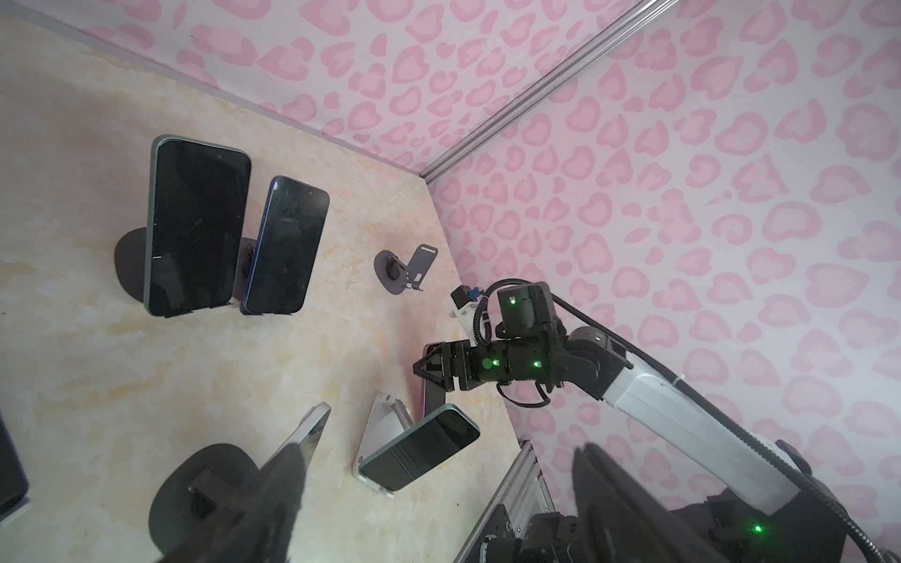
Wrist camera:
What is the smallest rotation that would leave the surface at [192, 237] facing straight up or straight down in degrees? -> 50
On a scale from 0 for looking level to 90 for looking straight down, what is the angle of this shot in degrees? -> 28
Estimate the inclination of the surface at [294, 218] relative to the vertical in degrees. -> 47
